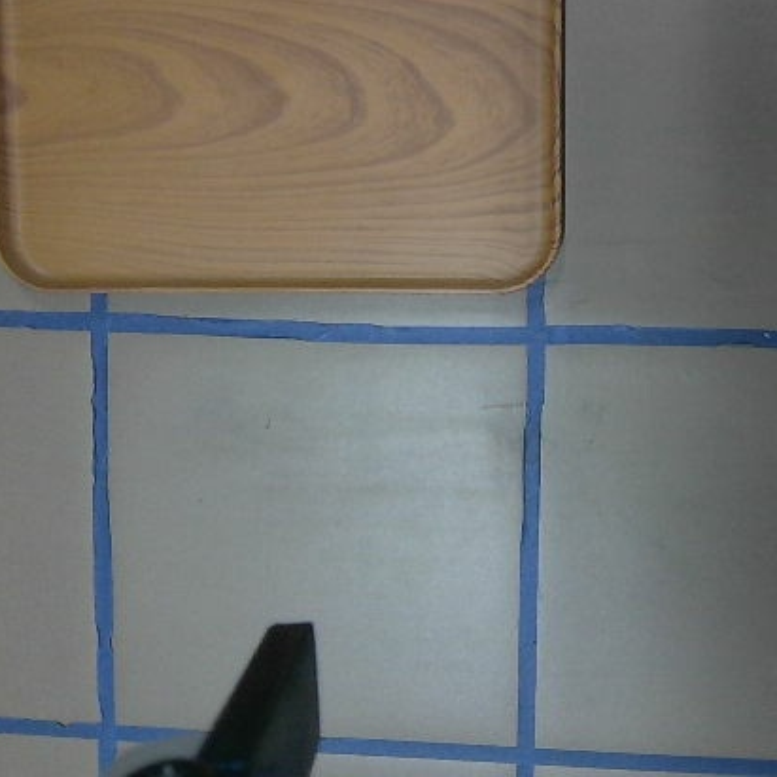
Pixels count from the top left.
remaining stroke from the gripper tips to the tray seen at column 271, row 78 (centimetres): 32.6
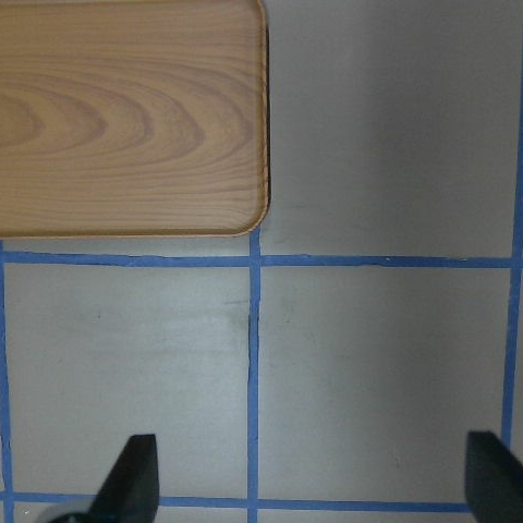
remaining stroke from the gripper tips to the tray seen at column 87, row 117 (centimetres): 31.8
